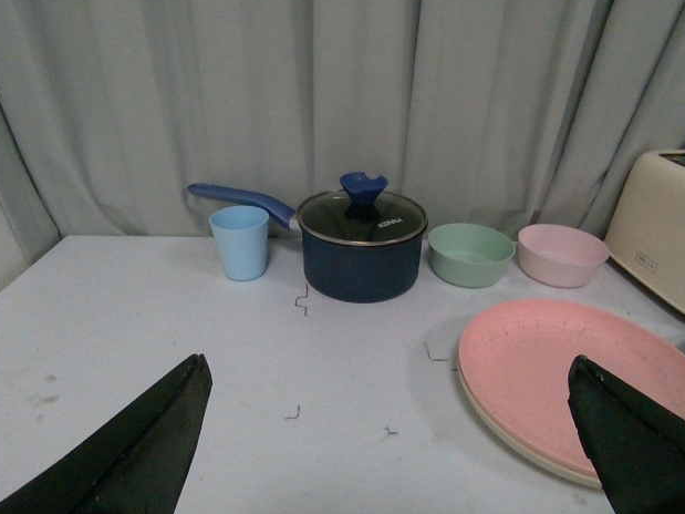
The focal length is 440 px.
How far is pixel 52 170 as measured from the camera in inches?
24.60

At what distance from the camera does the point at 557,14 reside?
53.1 centimetres

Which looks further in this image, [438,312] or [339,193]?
[339,193]

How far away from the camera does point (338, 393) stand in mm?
432

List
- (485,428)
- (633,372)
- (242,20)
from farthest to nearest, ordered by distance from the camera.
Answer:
(242,20) > (633,372) > (485,428)

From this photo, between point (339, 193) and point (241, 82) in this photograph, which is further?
point (339, 193)

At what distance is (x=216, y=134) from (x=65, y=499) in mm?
580

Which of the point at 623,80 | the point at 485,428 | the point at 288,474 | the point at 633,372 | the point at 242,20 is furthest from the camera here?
the point at 623,80

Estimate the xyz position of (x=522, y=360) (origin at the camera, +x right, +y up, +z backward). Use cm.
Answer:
(19.0, -10.9, -46.4)

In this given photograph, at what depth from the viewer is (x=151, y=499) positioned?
0.250ft

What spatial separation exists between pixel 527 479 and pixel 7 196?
700 millimetres

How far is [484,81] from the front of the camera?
0.56m

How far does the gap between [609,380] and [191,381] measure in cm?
8.5

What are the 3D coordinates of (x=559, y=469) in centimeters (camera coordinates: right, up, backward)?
(16.9, -16.5, -33.8)

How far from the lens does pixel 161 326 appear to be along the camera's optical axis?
521 millimetres

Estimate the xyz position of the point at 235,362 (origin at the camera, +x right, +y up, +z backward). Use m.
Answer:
(-0.115, -0.113, -0.469)

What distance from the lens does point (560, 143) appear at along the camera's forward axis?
0.63 meters

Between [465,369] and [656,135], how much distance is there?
1.495 feet

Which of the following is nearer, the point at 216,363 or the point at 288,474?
the point at 288,474

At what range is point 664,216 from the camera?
0.56 meters

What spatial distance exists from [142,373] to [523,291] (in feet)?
1.58

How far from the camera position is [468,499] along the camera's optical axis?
340mm

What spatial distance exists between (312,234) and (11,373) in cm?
35.2
